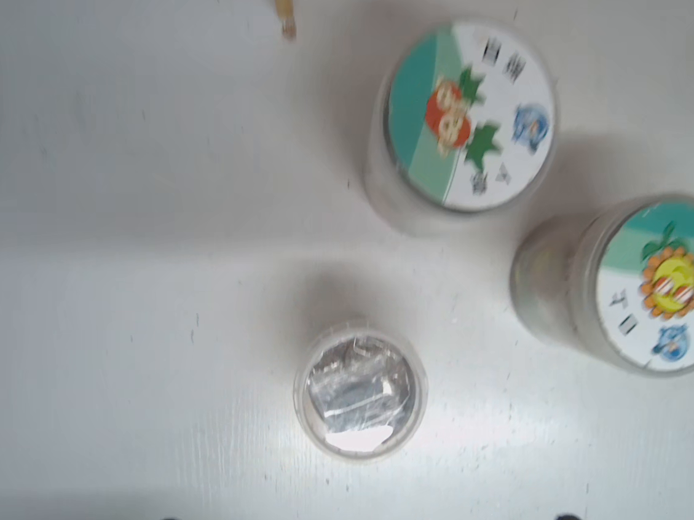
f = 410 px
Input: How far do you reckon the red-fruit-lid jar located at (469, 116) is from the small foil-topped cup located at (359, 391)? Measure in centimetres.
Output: 13.3
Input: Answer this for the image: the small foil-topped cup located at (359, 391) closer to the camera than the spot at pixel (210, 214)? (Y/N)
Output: Y
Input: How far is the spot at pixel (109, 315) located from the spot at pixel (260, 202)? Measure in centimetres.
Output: 11.6
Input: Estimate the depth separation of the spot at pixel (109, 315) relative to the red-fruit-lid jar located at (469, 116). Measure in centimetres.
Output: 7.1
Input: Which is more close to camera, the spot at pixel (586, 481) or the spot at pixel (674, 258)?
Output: spot at pixel (674, 258)
